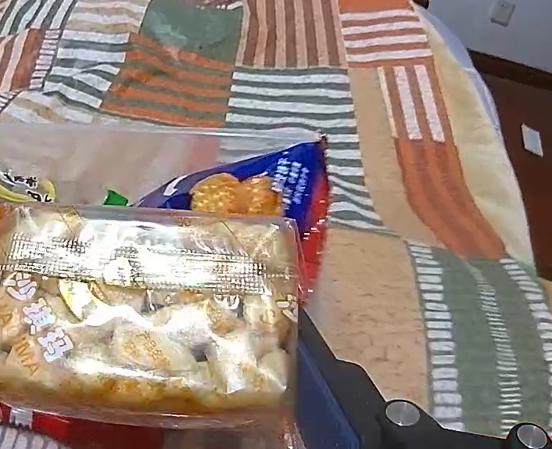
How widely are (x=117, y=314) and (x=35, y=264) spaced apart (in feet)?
0.071

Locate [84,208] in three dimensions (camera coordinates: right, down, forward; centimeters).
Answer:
(-4.4, -0.4, 10.6)

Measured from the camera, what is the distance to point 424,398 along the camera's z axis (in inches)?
7.82

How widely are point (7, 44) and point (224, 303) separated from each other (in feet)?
1.612

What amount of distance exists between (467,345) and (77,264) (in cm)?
18.9

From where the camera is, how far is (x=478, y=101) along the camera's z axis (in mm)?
478

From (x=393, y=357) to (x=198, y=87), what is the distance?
34.4 cm

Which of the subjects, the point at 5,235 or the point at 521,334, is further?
the point at 521,334

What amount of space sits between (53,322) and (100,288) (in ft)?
0.041

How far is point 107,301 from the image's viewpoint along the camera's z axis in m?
0.095

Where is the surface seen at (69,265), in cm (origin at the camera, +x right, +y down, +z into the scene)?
(-4.4, 0.9, 9.6)

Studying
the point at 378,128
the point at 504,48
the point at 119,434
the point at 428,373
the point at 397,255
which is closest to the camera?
the point at 119,434

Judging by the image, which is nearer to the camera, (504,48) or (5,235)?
(5,235)

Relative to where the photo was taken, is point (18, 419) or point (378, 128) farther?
point (378, 128)

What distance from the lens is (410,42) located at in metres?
0.511

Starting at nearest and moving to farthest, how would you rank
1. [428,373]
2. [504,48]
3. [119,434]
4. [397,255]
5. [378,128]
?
[119,434] → [428,373] → [397,255] → [378,128] → [504,48]

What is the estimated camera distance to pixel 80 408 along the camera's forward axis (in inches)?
3.45

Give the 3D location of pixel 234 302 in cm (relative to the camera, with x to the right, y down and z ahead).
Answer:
(-0.8, 1.6, 10.2)

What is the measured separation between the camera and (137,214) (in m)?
0.107

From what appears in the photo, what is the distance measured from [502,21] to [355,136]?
4.890 feet

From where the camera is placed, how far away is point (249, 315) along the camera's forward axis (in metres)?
0.101

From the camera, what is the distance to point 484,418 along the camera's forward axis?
0.193m

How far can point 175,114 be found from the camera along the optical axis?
432mm
